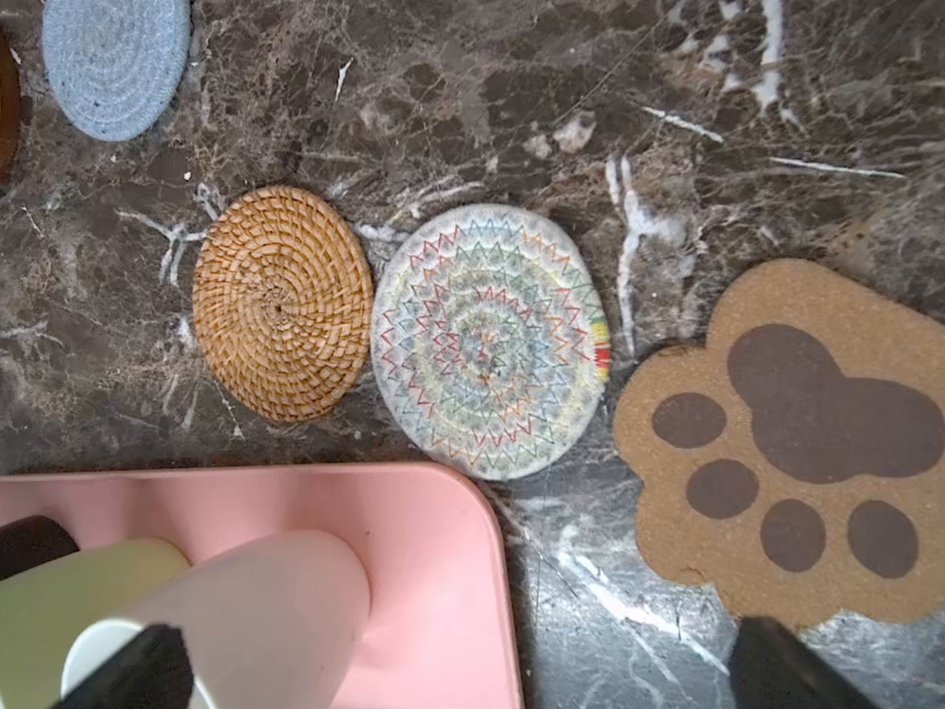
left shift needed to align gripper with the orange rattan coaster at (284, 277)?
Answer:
Yes
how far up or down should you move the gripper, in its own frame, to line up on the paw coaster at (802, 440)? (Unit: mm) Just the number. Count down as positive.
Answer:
33
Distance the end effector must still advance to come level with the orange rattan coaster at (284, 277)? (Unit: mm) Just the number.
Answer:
192
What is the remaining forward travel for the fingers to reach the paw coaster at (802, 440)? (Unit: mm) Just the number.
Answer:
99
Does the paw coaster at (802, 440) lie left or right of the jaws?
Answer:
right
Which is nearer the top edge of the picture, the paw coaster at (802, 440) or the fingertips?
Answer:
The paw coaster at (802, 440)
